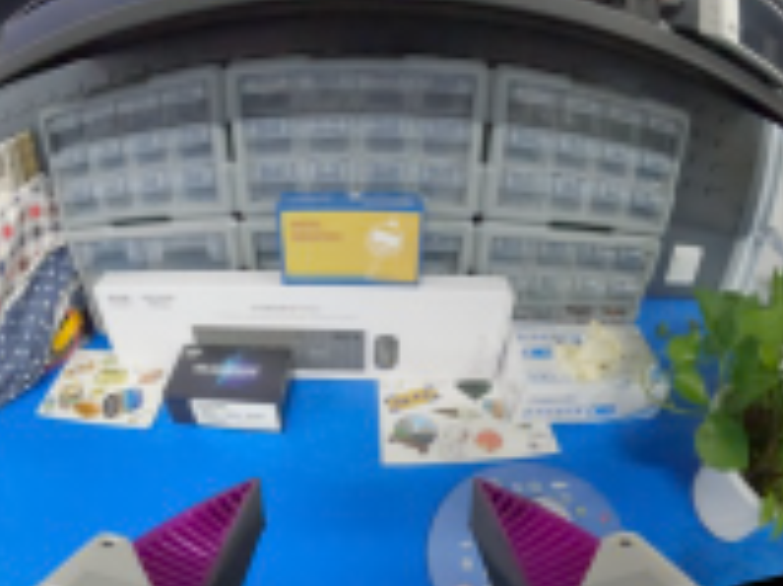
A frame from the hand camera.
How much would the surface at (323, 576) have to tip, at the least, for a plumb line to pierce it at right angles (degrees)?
0°.
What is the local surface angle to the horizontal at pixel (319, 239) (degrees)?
85°.
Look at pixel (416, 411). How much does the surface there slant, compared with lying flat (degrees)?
1°.
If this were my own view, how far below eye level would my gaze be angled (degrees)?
32°.
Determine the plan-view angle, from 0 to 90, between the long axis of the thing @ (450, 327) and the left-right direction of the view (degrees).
1°.
